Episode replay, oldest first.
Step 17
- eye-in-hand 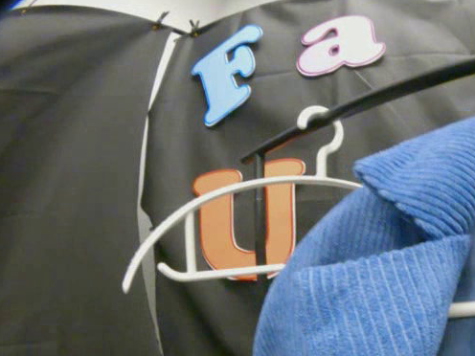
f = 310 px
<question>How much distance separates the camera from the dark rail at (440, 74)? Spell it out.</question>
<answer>Eighteen centimetres</answer>
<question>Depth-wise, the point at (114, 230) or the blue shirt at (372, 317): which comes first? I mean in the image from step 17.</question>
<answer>The blue shirt at (372, 317)</answer>
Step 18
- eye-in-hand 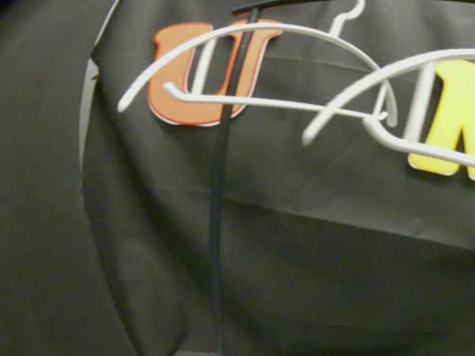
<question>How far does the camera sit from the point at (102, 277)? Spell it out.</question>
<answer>Seventy-seven centimetres</answer>
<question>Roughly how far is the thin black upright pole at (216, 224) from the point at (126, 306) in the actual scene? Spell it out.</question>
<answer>Fifty-eight centimetres</answer>
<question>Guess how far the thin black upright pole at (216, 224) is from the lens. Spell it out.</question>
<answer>Forty-eight centimetres</answer>
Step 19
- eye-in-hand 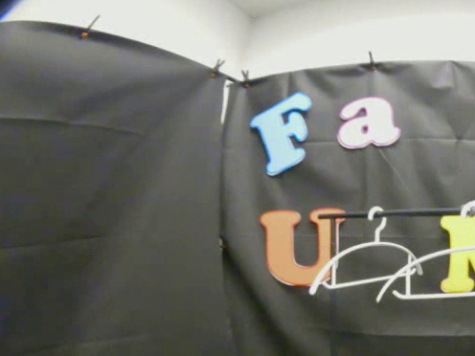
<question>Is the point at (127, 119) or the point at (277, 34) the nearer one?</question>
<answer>The point at (127, 119)</answer>
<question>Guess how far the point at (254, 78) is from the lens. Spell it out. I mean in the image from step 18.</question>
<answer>Sixty-one centimetres</answer>
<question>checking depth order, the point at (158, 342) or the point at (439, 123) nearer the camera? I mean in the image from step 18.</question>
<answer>The point at (439, 123)</answer>
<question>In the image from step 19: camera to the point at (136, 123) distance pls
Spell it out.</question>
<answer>One hundred two centimetres</answer>
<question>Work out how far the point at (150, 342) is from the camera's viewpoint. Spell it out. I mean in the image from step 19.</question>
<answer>Eighty-two centimetres</answer>
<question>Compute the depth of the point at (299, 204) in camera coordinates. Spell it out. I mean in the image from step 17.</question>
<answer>Sixty-two centimetres</answer>
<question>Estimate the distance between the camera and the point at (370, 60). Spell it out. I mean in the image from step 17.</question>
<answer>Sixty-three centimetres</answer>
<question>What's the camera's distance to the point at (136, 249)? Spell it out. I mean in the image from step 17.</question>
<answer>Seventy-nine centimetres</answer>
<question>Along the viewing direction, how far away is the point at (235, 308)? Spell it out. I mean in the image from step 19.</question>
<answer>One hundred six centimetres</answer>
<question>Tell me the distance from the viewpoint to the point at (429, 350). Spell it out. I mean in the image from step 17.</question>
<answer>Seven centimetres</answer>
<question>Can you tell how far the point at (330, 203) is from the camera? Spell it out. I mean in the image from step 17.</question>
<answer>Fifty-eight centimetres</answer>
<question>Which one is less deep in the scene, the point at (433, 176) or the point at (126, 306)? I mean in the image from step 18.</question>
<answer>The point at (433, 176)</answer>
